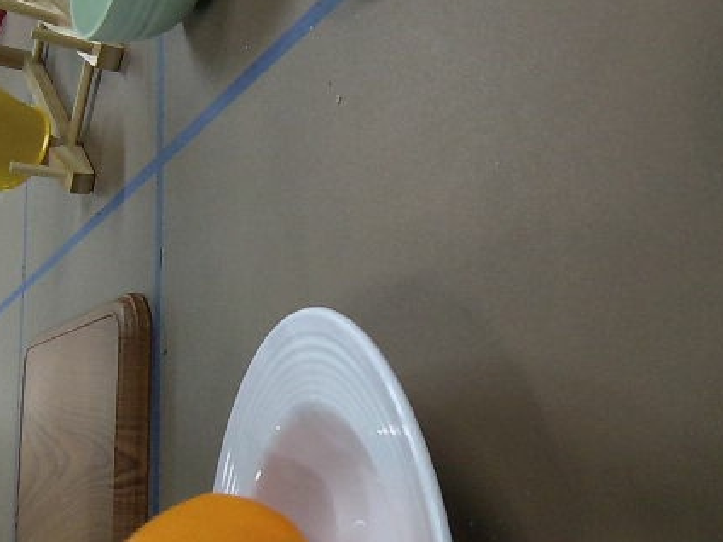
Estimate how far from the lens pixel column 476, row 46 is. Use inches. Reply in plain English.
From the viewpoint of this photo, pixel column 476, row 46 is 10 inches away.

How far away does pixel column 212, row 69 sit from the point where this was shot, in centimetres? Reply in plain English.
Pixel column 212, row 69 lies at roughly 44 centimetres from the camera.

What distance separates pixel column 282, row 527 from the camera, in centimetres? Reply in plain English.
From the viewpoint of this photo, pixel column 282, row 527 is 26 centimetres away.

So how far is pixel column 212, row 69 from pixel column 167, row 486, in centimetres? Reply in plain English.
In the real scene, pixel column 212, row 69 and pixel column 167, row 486 are separated by 23 centimetres, point to point.

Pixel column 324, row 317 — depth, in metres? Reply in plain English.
Seen from the camera, pixel column 324, row 317 lies at a depth of 0.23 metres.

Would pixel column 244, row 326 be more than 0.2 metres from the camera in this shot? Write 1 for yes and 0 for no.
1

